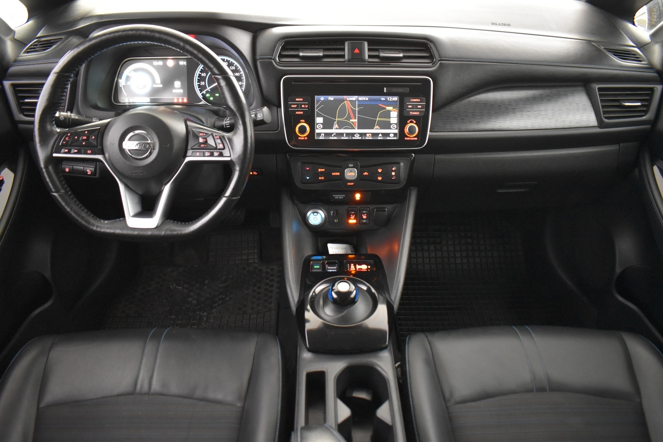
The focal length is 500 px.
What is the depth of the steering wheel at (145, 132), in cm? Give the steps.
Edges: (34, 131), (253, 131)
True span ~ 38.1 cm
Apparent span = 253 - 34 = 219 px
Distance = focal length * true span / apparent span = 500 * 38.1 / 219 = 87.0 cm
